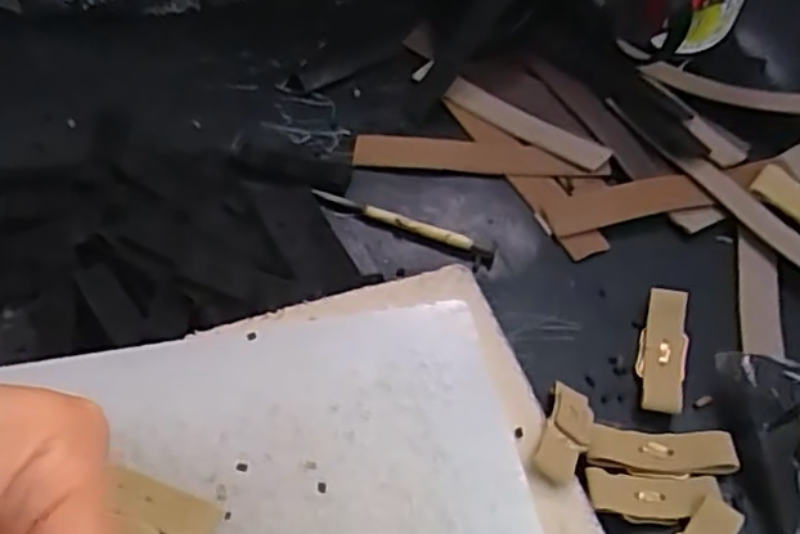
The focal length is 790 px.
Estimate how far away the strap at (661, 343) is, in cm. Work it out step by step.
Edges: (667, 289), (656, 412)
Physical size across the line of sight ≈ 5.4 cm
Size in pixels = √((667 − 656)² + (412 − 289)²) = 123 px
Depth = focal length × physical size ÷ size in pixels = 790 × 5.4 ÷ 123 = 34.7 cm
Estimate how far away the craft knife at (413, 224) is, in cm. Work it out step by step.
Edges: (312, 189), (493, 257)
Physical size across the line of sight ≈ 9.4 cm
Size in pixels = √((493 − 312)² + (257 − 189)²) = 193 px
Depth = focal length × physical size ÷ size in pixels = 790 × 9.4 ÷ 193 = 38.5 cm
